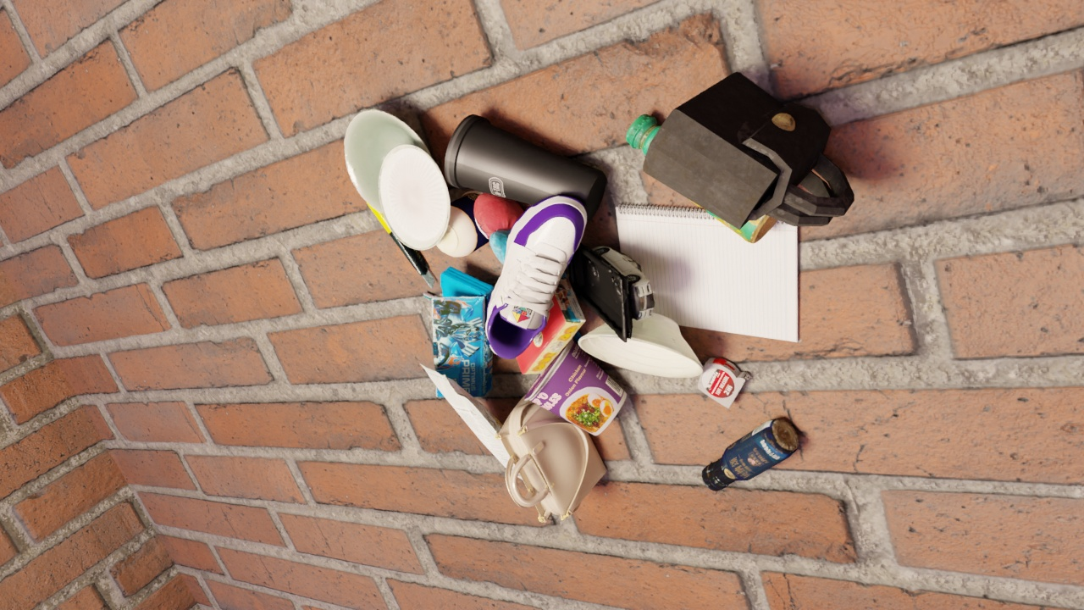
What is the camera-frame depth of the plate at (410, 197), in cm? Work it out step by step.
Edge pixels: (397, 146), (431, 248)
Real span across the line of sight: about 15.9 cm
Apparent span = sqrt((431 - 397)^2 + (248 - 146)^2) = 108 px
Focal length: about 780 px
Depth = focal length * real span / apparent span = 780 * 15.9 / 108 = 114.8 cm
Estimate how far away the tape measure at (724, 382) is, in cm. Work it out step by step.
Edge pixels: (703, 367), (740, 391)
Real span across the line of sight: about 6.3 cm
Apparent span = sqrt((740 - 703)^2 + (391 - 367)^2) = 44 px
Depth = focal length * real span / apparent span = 780 * 6.3 / 44 = 111.7 cm
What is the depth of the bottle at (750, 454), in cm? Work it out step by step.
Edge pixels: (704, 483), (797, 428)
Real span across the line of sight: about 15.4 cm
Apparent span = sqrt((797 - 704)^2 + (483 - 428)^2) = 108 px
Depth = focal length * real span / apparent span = 780 * 15.4 / 108 = 111.2 cm
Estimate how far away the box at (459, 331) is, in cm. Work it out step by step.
Edge pixels: (462, 271), (463, 388)
Real span across the line of sight: about 19.3 cm
Apparent span = sqrt((463 - 462)^2 + (388 - 271)^2) = 117 px
Depth = focal length * real span / apparent span = 780 * 19.3 / 117 = 128.7 cm
